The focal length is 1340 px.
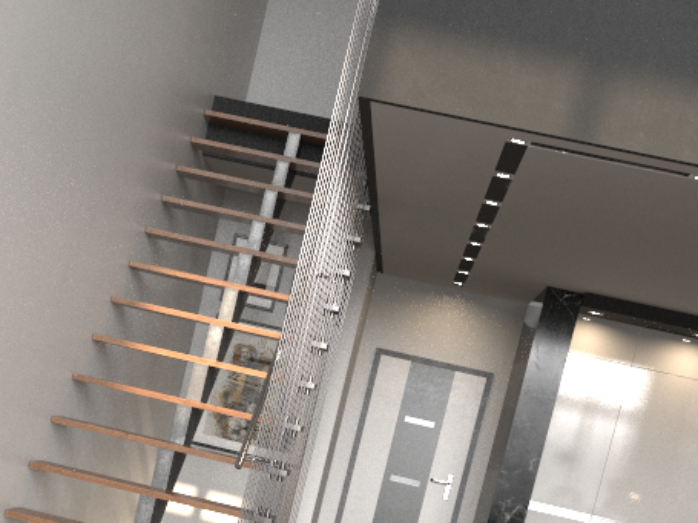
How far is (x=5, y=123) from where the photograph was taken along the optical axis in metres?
5.01

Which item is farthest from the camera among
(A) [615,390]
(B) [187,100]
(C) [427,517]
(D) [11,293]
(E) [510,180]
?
(C) [427,517]

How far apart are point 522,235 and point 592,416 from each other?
2.57 m

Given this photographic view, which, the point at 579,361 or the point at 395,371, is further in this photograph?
the point at 395,371

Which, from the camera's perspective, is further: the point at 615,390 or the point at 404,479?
the point at 404,479

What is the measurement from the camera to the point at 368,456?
438 inches

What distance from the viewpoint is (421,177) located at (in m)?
6.94

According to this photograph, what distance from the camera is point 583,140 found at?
553 centimetres

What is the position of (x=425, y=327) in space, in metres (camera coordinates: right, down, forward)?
(0.63, 0.54, 11.27)

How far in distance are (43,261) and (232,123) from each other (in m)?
3.23

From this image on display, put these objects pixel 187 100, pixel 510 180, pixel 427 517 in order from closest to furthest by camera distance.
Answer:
pixel 510 180
pixel 187 100
pixel 427 517

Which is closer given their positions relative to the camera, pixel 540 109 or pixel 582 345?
pixel 540 109

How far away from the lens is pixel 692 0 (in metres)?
5.58

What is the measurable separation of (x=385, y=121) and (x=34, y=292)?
164cm

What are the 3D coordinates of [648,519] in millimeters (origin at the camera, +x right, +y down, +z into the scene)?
(2202, 1880, 9963)

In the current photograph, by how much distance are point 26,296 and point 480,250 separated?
3.92m

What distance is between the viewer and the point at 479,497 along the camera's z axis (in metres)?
11.1

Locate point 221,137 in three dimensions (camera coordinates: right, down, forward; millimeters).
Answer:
(-829, -784, 9006)

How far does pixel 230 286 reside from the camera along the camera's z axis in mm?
7432

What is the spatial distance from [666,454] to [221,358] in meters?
4.14

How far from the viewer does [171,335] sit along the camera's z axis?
920cm

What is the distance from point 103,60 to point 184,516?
4.66 meters

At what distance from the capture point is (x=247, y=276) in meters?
7.69
